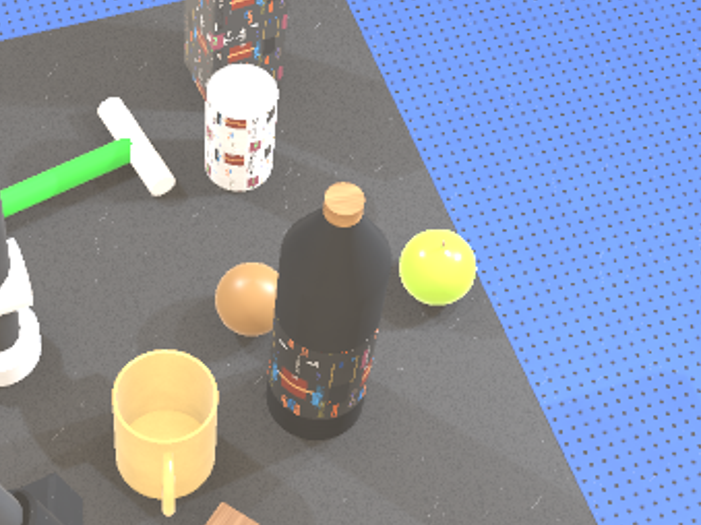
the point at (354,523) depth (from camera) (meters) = 1.4
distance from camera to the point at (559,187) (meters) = 2.5
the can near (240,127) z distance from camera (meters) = 1.5
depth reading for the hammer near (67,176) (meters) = 1.6
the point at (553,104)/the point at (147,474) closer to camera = point at (147,474)
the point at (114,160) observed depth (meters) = 1.6
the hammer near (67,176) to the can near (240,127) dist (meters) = 0.2
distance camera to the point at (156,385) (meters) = 1.4
